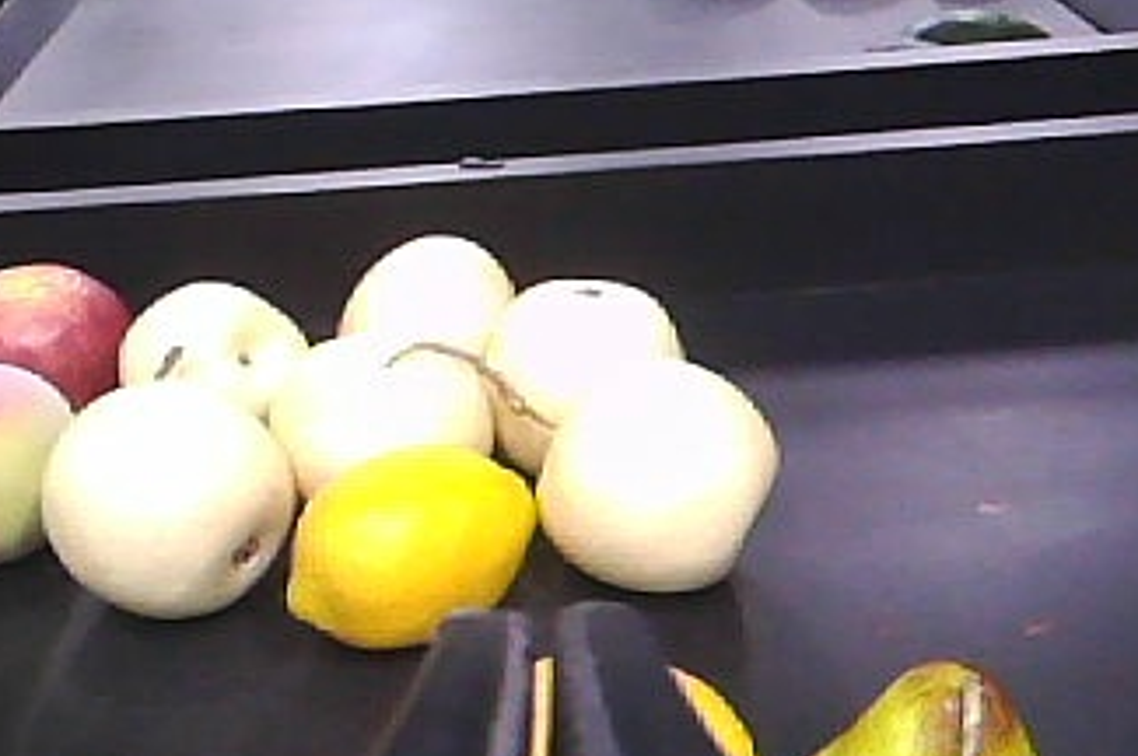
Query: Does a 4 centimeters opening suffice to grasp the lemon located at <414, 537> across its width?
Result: no
